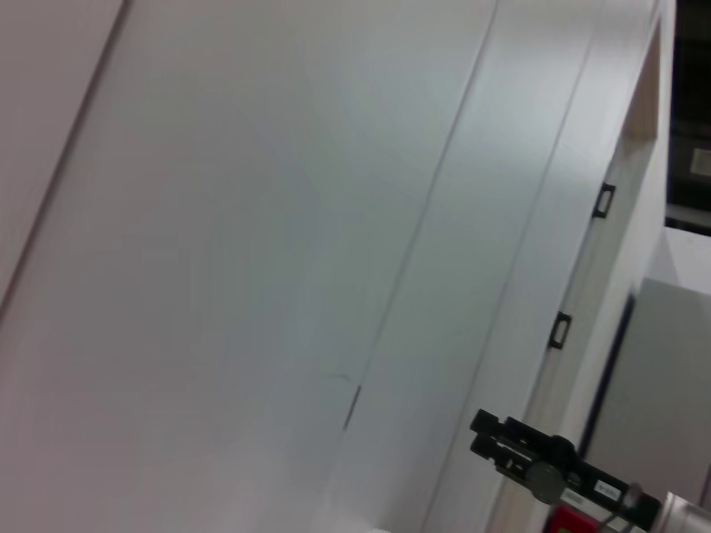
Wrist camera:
What's the camera depth reading for point (122,60) (meters)?

The distance from the camera to point (122,60) is 0.287 m.

Figure out whether point (320,156) or point (697,408) is nearer the camera.

Weighing point (697,408) against point (320,156) for camera distance, the nearer is point (320,156).

I'm wondering how far point (313,369) is from point (122,60). (in meters)

The distance from point (122,60) to point (313,369) is 0.293 m.

